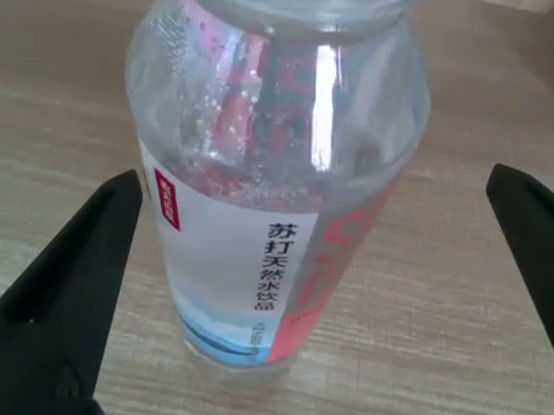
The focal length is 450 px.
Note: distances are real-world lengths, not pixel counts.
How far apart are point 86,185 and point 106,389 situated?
0.112 metres

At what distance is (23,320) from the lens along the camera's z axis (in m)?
0.076

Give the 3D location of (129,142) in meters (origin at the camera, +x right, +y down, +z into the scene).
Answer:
(-0.091, -0.040, 0.266)

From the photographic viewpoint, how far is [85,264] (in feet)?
0.288

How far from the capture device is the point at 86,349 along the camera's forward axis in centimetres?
8.6

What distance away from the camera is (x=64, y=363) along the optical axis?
77 mm

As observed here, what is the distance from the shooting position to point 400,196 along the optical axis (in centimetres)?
26.6

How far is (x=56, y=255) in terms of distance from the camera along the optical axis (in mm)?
85

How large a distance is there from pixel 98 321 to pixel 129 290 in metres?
0.136

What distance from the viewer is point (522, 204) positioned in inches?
3.98

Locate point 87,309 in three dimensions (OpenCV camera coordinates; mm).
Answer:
(-38, 21, 88)

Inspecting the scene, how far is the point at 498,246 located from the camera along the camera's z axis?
0.255 meters

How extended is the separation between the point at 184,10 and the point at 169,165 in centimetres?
2.8
